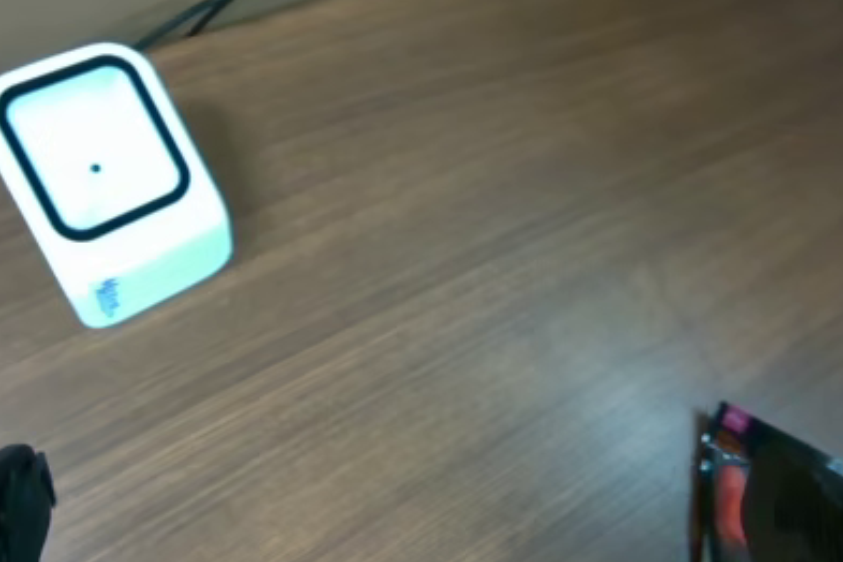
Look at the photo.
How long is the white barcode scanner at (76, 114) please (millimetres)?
~138 mm
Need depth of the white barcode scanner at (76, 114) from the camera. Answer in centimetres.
~34.8 cm
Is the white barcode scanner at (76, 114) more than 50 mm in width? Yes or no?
yes
